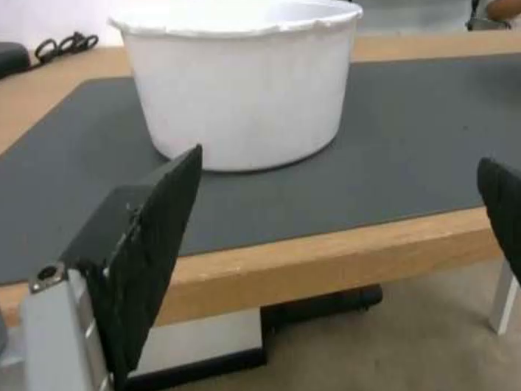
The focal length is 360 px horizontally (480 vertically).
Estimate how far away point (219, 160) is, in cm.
30.4
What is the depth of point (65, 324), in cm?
6.7
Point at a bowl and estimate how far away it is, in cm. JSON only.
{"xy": [237, 87], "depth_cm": 27.5}
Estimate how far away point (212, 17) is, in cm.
43.2
